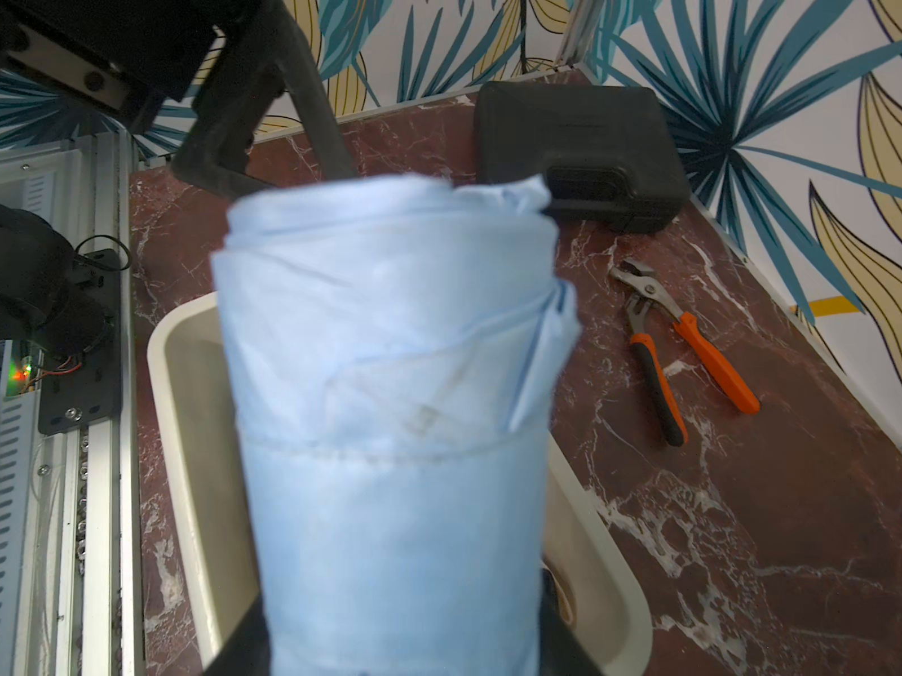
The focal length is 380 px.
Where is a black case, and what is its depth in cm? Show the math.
Position in the image: (582, 134)
Edges: (477, 151), (680, 162)
Size in pixels = √((680 - 477)² + (162 - 151)²) = 203 px
Physical size ≈ 23.7 cm
Depth = focal length · physical size / size in pixels = 380 · 23.7 / 203 = 44.4 cm
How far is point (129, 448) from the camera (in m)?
0.371
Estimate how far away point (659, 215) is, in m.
0.446
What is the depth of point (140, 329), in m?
0.425
